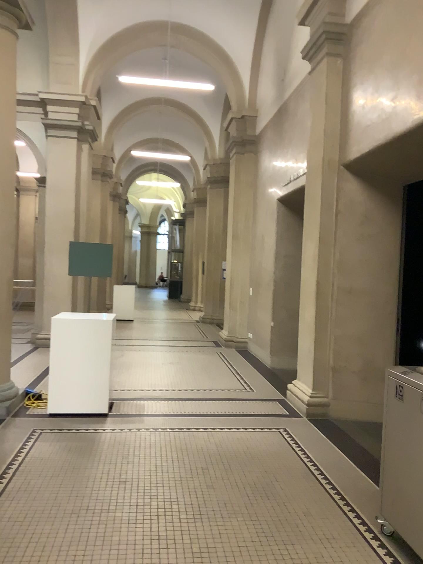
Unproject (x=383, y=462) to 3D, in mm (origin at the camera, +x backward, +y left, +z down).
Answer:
(-2816, -1035, 1119)

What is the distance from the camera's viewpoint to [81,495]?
312 centimetres

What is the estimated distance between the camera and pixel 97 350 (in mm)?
4832

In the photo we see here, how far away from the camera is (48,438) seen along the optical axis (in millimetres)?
4102

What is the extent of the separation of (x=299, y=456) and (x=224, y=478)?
0.79 m

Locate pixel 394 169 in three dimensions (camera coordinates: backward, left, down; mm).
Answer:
(-4539, -1774, -1025)

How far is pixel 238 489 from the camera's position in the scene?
332 centimetres

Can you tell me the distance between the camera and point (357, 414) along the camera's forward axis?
4.98 metres

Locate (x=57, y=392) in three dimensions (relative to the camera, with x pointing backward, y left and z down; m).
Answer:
(-4.82, 1.57, 1.19)

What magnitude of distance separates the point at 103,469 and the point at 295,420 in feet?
7.01

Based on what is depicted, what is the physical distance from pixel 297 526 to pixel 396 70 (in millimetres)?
3585

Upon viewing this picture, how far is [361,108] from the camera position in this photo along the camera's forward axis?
464 cm

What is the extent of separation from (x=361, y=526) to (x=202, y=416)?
2.24 metres

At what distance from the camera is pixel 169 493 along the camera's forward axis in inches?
126

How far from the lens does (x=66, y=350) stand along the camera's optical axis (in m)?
4.82

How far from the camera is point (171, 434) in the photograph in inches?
171
